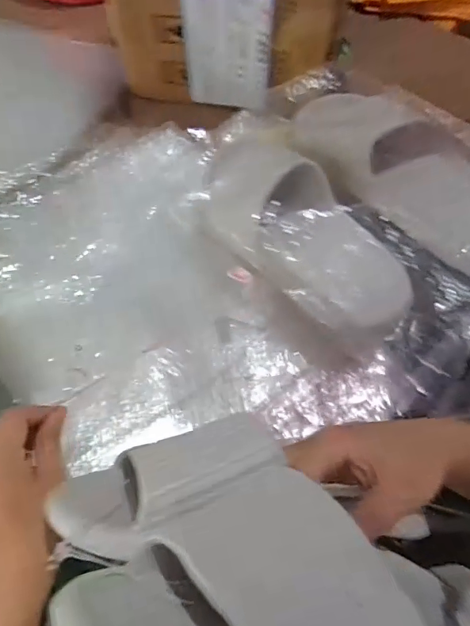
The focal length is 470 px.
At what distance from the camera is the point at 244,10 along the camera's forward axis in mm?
544

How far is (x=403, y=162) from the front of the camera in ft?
1.472

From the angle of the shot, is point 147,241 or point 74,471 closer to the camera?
point 74,471

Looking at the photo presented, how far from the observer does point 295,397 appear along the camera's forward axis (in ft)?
1.489

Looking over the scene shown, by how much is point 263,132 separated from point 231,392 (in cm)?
28.7

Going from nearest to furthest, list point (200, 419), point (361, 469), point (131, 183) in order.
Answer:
point (361, 469), point (200, 419), point (131, 183)

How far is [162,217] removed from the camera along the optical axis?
1.764 ft

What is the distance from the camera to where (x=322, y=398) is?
0.459 metres

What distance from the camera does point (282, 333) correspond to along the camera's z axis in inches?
18.24

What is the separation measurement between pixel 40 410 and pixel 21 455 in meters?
0.042

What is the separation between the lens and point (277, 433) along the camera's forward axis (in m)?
0.447

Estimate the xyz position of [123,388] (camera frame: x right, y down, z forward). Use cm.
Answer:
(-11.1, 7.5, 45.5)

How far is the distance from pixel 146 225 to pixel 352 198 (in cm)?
22.6

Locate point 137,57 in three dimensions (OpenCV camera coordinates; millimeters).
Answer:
(-132, -343, 619)

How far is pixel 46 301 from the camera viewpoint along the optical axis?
486 mm

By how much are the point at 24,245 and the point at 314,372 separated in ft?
1.117

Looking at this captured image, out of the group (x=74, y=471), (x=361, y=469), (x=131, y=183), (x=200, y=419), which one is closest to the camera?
(x=361, y=469)

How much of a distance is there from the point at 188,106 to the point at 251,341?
0.392 m

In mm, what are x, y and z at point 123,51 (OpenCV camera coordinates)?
(-150, -349, 614)

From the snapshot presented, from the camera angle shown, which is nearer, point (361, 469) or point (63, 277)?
point (361, 469)

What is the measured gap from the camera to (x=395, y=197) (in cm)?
45.8

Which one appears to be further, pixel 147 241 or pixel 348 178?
pixel 147 241

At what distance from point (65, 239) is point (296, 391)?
11.96 inches
